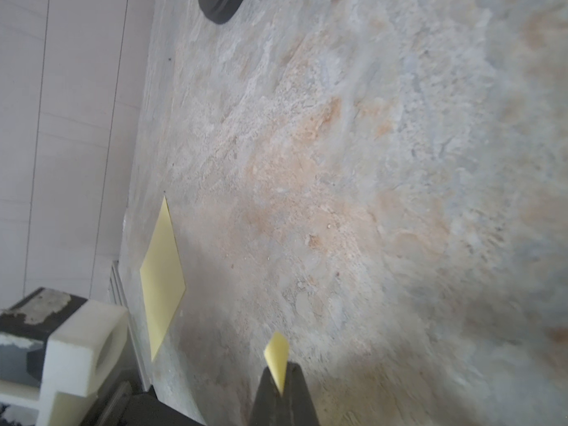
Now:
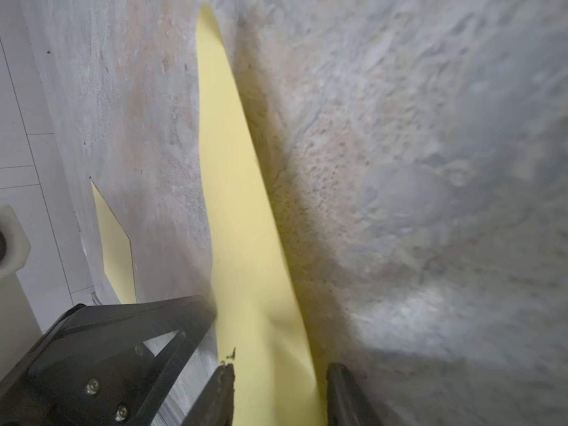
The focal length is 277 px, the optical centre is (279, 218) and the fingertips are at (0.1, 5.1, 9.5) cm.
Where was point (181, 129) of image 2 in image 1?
[302, 303]
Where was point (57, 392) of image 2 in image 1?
out of view
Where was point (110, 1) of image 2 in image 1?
[269, 121]
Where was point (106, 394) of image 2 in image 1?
out of view
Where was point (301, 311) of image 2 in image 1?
out of view
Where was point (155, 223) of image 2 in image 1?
[226, 318]
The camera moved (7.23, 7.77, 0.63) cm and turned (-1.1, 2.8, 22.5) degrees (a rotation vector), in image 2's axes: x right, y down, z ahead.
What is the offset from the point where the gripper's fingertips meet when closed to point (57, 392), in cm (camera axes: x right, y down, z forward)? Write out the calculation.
Same point in image 1: out of view, so can't triangulate
Depth ≈ 13.4 cm
Right of the camera ≈ -10.8 cm
Down from the camera ≈ 7.8 cm
From the fingertips = (right, down, depth) - fingertips = (-10.8, 7.8, 13.4) - (0.1, 5.1, 9.5) = (-10.9, 2.7, 3.9) cm
Would closing now pinch that exact spot? no
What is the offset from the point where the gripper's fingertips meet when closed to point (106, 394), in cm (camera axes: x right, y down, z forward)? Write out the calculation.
Same point in image 1: out of view, so can't triangulate
Depth ≈ 15.1 cm
Right of the camera ≈ -9.4 cm
Down from the camera ≈ 8.9 cm
From the fingertips = (right, down, depth) - fingertips = (-9.4, 8.9, 15.1) - (0.1, 5.1, 9.5) = (-9.5, 3.8, 5.6) cm
Would closing now pinch that exact spot? no
